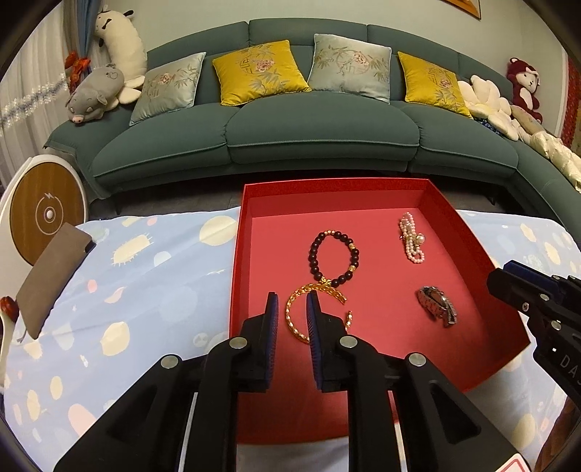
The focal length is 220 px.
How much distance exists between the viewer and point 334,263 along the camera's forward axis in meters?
0.227

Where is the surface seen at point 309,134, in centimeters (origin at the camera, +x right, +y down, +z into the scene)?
(5.6, -35.7, 67.0)

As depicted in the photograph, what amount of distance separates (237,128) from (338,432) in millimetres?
803

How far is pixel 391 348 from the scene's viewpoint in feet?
0.531

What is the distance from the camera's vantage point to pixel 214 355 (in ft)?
0.226

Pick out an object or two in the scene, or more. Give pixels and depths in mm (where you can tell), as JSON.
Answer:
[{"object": "gold bangle", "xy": [301, 316]}, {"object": "dark beads", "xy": [334, 254], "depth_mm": 234}, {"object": "red tray", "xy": [508, 326]}]

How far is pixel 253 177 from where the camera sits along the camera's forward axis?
42.92 inches

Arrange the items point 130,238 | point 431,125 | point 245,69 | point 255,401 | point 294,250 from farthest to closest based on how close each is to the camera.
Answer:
point 245,69
point 431,125
point 130,238
point 294,250
point 255,401

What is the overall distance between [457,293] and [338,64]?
3.643ft

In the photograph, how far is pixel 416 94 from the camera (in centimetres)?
82.9

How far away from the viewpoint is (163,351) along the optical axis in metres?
0.162

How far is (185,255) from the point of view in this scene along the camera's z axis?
0.780 feet

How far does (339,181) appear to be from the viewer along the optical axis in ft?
0.822

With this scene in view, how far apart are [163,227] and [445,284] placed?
35.6 cm

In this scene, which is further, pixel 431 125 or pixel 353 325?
pixel 431 125

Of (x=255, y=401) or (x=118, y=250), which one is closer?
(x=255, y=401)

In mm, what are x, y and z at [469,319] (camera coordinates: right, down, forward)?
(181, 76, 166)

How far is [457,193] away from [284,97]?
1.028 m
